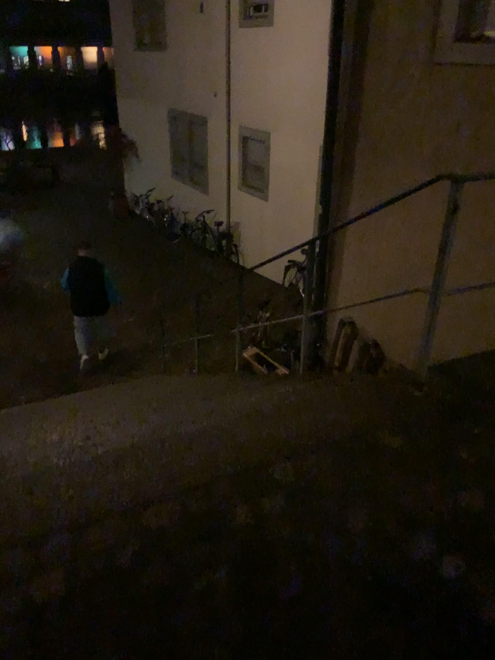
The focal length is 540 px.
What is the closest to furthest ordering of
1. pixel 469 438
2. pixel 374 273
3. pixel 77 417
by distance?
pixel 469 438
pixel 77 417
pixel 374 273

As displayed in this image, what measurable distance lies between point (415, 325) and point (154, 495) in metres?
3.05

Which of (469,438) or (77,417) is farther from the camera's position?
(77,417)

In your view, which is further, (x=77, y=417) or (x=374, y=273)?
(x=374, y=273)

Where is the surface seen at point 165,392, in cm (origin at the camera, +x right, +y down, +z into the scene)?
(-55, 47, 370)

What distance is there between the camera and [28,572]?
4.79 ft

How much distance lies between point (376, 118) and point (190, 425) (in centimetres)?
312

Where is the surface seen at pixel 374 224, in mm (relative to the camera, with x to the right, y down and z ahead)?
(1056, -816, 4508)

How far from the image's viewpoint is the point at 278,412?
227cm

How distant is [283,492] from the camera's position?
1755 millimetres

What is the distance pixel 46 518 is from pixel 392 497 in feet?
3.52

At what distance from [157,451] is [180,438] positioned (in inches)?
4.2

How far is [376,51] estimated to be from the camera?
4.10 meters

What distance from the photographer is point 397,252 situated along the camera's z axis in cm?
434

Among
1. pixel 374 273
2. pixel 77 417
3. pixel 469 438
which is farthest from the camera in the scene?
pixel 374 273

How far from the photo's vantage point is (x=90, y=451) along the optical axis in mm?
1946

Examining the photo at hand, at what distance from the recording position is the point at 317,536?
1582 millimetres

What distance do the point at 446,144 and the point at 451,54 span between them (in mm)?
557

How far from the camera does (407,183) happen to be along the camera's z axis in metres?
4.05

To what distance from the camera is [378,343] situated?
4.75 meters

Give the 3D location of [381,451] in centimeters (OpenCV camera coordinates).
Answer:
(48, 46, 195)

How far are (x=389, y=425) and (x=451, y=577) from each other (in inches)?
27.1
